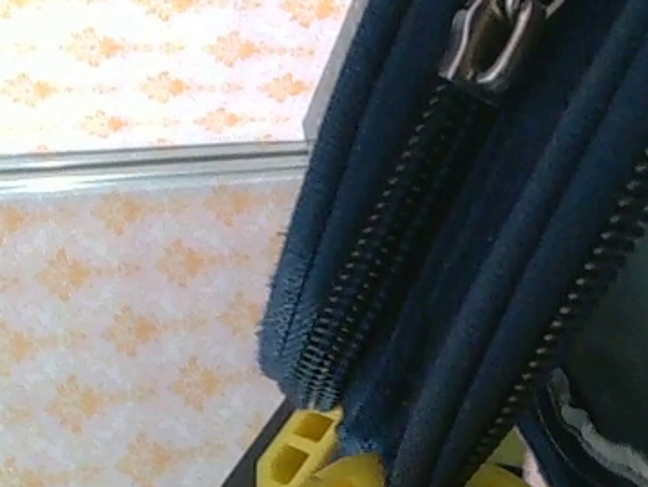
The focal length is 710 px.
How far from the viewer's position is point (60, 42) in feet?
2.146

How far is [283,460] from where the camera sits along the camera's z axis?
0.624ft

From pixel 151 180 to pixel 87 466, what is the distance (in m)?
0.324

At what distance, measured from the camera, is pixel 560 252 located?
68 millimetres

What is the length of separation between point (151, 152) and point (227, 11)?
275 millimetres

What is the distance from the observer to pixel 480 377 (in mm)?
74

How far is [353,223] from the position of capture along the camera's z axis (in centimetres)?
9.3

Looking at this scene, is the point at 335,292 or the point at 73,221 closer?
the point at 335,292

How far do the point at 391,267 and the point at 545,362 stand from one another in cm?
2.8

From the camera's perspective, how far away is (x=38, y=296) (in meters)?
0.817

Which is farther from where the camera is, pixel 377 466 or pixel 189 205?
pixel 189 205

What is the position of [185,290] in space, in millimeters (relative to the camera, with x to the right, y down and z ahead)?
(-157, 54, 853)

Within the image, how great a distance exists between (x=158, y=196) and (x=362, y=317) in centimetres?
81.4

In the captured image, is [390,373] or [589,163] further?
[390,373]

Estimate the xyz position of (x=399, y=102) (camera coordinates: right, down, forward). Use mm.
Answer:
(9, -18, 88)

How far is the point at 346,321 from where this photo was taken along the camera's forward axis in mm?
97

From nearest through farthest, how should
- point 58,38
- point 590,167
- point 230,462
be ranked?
point 590,167
point 58,38
point 230,462

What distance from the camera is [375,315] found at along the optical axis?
9.6cm

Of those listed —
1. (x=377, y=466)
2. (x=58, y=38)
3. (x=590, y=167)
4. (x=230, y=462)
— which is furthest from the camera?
(x=230, y=462)

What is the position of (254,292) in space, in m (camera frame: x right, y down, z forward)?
(-0.081, 0.058, 0.869)

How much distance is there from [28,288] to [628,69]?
83.1 centimetres

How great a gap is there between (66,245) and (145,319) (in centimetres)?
12.2

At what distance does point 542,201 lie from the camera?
0.227 ft
